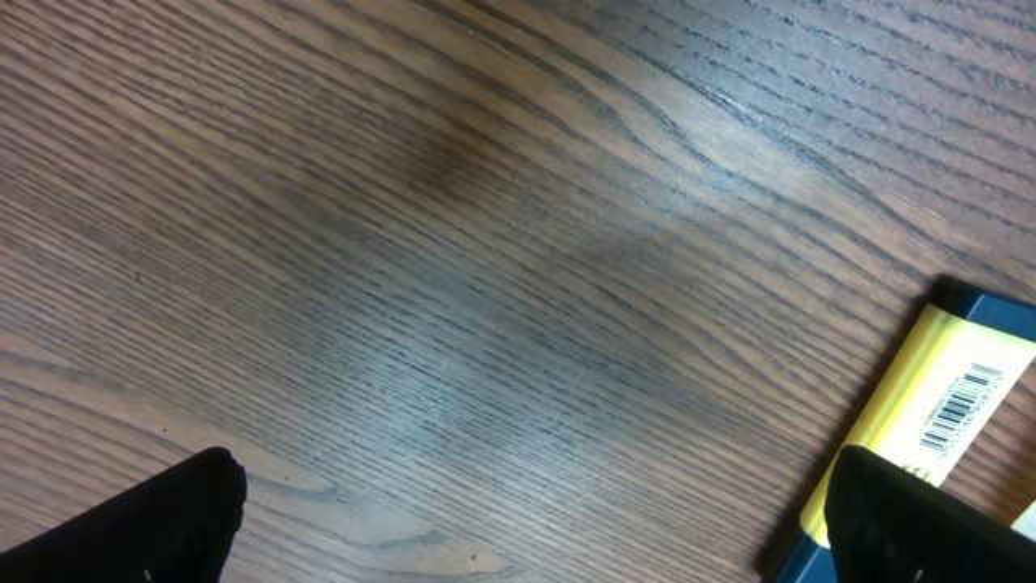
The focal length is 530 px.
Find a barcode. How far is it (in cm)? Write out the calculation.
Pixel: (968, 391)
Opposite edges: (929, 447), (987, 367)
Size in pixels = sqrt((987 - 929)^2 + (447 - 367)^2) = 99 px
True size: about 2.5 cm
Depth = focal length * true size / size in pixels = 530 * 2.5 / 99 = 13.4 cm
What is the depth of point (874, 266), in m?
0.14
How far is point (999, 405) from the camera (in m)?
0.15
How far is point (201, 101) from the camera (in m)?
0.14
